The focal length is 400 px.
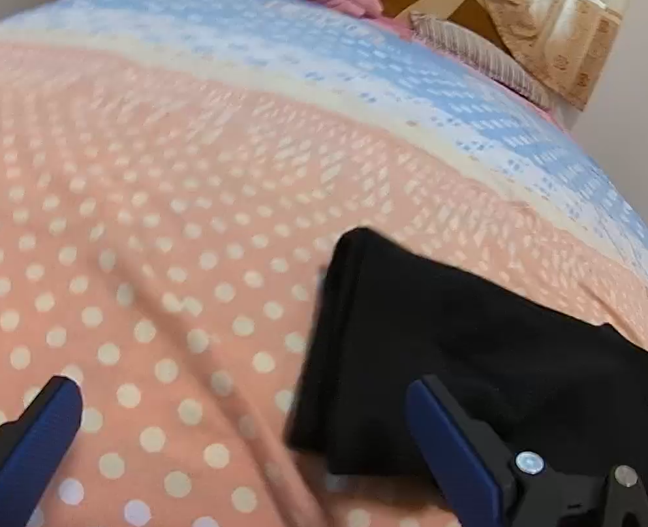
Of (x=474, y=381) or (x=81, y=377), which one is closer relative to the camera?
(x=81, y=377)

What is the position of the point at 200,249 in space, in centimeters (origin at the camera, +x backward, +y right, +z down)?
(-19.2, -6.1, -0.7)

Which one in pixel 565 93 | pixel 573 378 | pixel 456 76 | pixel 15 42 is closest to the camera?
pixel 573 378

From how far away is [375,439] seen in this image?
131 mm

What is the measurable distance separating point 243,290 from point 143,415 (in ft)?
0.25

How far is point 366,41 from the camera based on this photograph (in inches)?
32.12

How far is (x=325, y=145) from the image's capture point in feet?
1.09

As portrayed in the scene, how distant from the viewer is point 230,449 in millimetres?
134

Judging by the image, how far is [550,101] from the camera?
1.66 metres

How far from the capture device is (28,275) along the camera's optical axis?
14.2 cm

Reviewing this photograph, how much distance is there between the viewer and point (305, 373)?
0.16 metres

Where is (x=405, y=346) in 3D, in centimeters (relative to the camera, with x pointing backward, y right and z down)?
(-16.8, 3.6, 3.5)

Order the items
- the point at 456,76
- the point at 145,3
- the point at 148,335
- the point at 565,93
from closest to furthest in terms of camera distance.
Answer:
the point at 148,335
the point at 145,3
the point at 456,76
the point at 565,93

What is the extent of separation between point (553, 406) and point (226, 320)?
0.17m

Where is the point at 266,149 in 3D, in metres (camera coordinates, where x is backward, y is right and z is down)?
(-0.291, -0.041, -0.085)

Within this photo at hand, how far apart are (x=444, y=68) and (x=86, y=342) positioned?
108.6 centimetres

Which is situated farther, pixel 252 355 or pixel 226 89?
pixel 226 89

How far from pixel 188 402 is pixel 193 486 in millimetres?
33

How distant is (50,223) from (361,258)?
0.505ft

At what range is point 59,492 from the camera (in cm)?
9.6

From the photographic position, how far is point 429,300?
0.622ft

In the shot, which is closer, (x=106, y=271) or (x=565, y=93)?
(x=106, y=271)

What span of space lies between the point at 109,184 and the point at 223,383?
132 millimetres
